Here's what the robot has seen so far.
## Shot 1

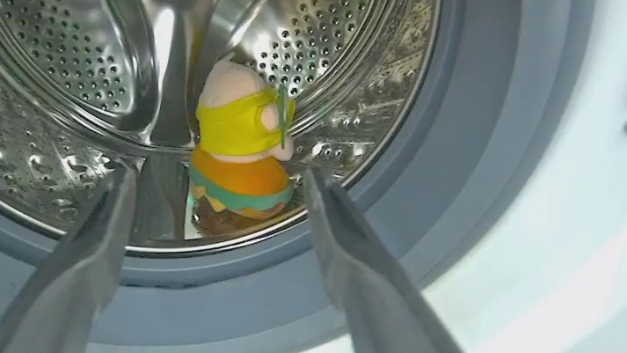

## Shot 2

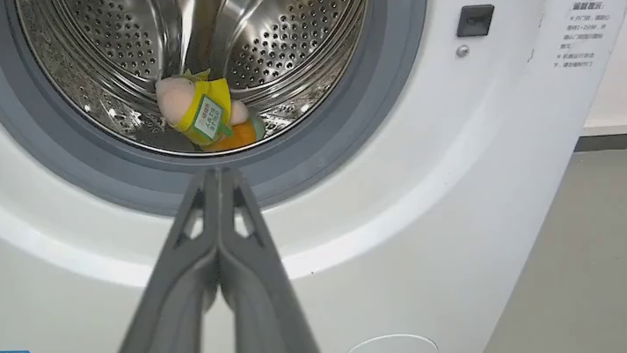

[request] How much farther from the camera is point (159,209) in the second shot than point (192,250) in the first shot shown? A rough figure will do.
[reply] 8 cm
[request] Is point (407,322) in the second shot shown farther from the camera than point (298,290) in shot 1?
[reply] yes
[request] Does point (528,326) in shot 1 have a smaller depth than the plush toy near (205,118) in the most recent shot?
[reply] yes
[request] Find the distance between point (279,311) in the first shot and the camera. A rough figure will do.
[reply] around 25 cm
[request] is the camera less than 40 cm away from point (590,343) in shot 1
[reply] yes
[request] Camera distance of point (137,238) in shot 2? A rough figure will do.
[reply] around 40 cm
